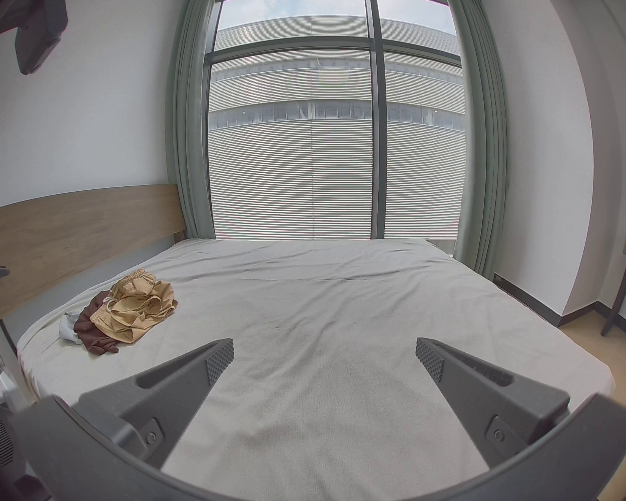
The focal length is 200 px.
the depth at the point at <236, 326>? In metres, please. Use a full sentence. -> The camera sees the point at <236, 326> at a depth of 0.555 m.
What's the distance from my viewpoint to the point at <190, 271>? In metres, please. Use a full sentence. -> From the viewpoint of this photo, the point at <190, 271> is 0.914 m away.
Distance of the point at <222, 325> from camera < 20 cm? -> No
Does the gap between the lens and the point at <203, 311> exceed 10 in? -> Yes
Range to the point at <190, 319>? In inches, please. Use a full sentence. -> Measured from the camera, the point at <190, 319> is 22.6 in away.
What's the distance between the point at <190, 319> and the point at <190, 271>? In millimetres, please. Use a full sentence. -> The estimated distance from the point at <190, 271> to the point at <190, 319> is 421 mm.
